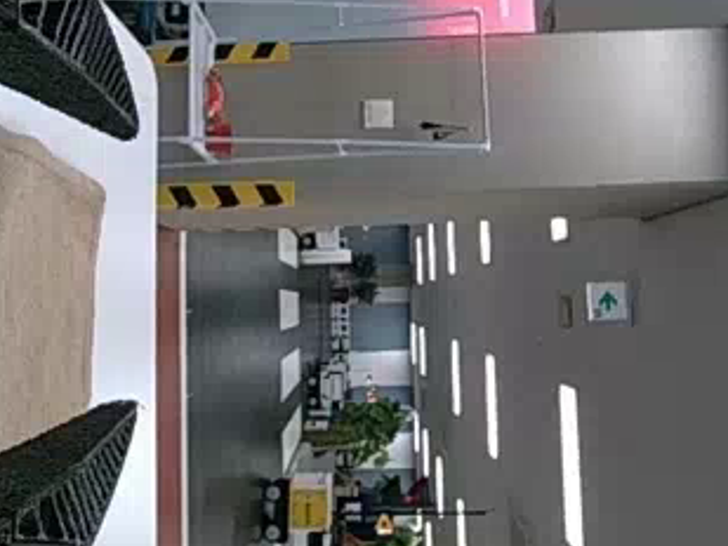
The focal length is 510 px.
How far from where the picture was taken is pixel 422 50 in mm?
2200

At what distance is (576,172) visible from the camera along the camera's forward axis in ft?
7.051

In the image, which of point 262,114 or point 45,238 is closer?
point 45,238

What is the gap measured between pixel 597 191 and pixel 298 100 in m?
1.362

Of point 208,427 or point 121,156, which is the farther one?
point 208,427

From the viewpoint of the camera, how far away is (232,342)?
421.0cm

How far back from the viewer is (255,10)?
7.237 ft

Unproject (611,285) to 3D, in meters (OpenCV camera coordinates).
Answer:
(1.455, 0.076, 3.064)

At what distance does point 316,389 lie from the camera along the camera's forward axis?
939.6 cm

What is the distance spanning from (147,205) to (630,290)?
3.079m

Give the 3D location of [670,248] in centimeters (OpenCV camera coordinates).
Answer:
(159.9, -13.0, 272.1)

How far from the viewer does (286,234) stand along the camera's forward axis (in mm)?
7470

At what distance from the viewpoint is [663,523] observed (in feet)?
9.396

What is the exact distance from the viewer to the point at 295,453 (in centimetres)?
766.4

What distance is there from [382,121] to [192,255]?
1722 millimetres

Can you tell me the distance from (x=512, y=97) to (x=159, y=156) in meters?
1.514

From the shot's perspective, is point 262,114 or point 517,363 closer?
point 262,114

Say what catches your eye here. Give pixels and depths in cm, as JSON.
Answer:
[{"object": "towel", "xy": [24, 300], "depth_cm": 37.9}]
